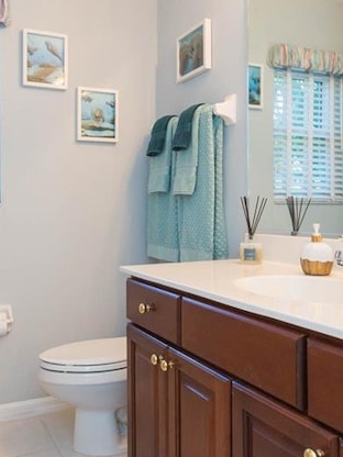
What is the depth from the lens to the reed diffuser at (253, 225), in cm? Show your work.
Opposite edges: (256, 196), (254, 262)
Actual size across the line of sight: about 25.8 cm
Size in pixels = sqrt((256 - 254)^2 + (262 - 196)^2) = 66 px
Focal length: about 460 px
Depth = focal length * actual size / size in pixels = 460 * 25.8 / 66 = 179.8 cm
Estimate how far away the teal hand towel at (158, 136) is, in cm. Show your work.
Opposite edges: (164, 115), (152, 157)
Actual size across the line of sight: about 21.8 cm
Size in pixels = sqrt((164 - 152)^2 + (157 - 115)^2) = 44 px
Depth = focal length * actual size / size in pixels = 460 * 21.8 / 44 = 227.9 cm
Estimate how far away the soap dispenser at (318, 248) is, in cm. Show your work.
Opposite edges: (317, 223), (317, 277)
Actual size across the line of sight: about 16.0 cm
Size in pixels = 277 - 223 = 54 px
Depth = focal length * actual size / size in pixels = 460 * 16.0 / 54 = 136.3 cm
